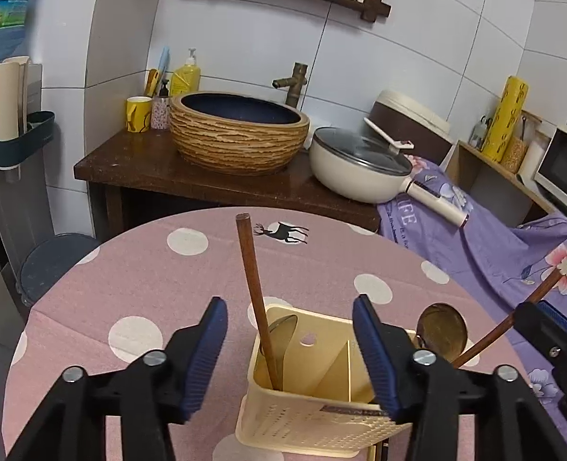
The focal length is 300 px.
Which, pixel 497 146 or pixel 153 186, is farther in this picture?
pixel 497 146

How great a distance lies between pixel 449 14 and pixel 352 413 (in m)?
1.272

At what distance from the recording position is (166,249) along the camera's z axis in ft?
1.474

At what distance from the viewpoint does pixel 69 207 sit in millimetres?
726

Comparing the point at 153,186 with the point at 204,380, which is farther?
the point at 153,186

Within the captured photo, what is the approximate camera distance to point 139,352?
0.294 meters

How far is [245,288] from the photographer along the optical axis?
42.5 centimetres

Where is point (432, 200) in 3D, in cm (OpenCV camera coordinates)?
(37.5, -7.5, 67.7)

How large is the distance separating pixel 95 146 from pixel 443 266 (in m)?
1.004

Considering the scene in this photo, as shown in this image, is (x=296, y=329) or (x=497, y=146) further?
(x=497, y=146)

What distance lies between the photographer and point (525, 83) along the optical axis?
739 millimetres

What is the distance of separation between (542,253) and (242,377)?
826mm

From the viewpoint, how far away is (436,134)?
82.3cm

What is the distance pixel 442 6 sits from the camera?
756 millimetres

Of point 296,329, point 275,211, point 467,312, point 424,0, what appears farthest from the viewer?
point 424,0

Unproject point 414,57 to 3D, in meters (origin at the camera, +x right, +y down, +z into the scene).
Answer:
(0.490, -0.650, 0.890)

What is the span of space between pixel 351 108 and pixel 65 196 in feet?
3.354

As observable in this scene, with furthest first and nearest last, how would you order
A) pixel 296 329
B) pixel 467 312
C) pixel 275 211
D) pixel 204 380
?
pixel 275 211
pixel 467 312
pixel 296 329
pixel 204 380

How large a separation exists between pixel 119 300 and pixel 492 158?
4.126 ft

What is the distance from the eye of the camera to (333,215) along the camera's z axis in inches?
27.61

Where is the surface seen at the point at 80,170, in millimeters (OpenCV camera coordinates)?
(-507, -147, 596)

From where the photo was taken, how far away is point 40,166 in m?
0.625

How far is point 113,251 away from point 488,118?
1365mm
